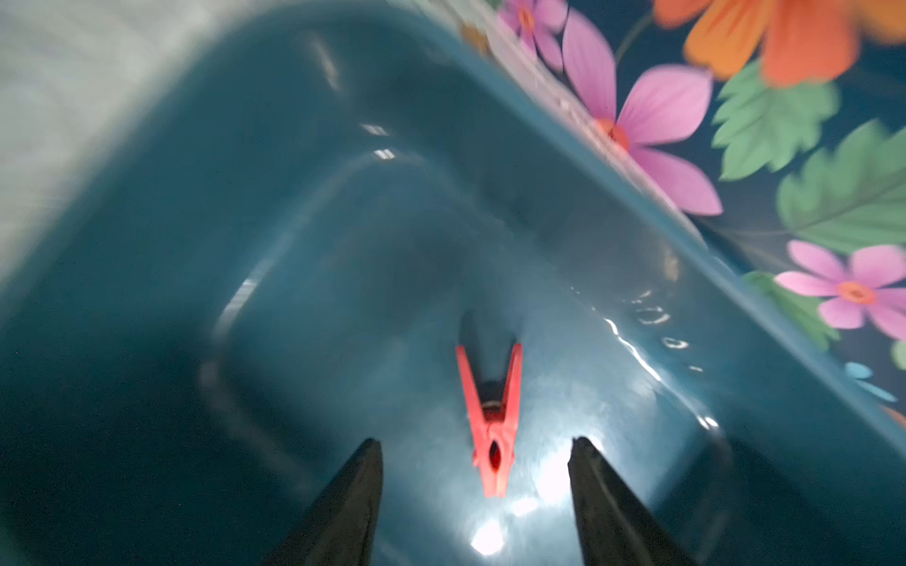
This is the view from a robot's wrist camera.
What is the Euclidean distance from the gripper fingertips to the red clothespin at 489,421?
1.6 inches

